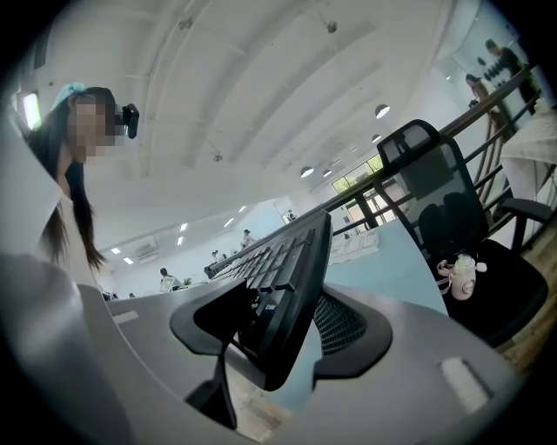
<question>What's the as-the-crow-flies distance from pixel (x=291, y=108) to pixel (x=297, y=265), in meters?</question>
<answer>4.02</answer>
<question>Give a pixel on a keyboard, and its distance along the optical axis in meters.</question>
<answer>(x=291, y=279), 0.08 m</answer>
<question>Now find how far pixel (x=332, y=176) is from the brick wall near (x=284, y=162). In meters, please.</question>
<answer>not in this picture</answer>
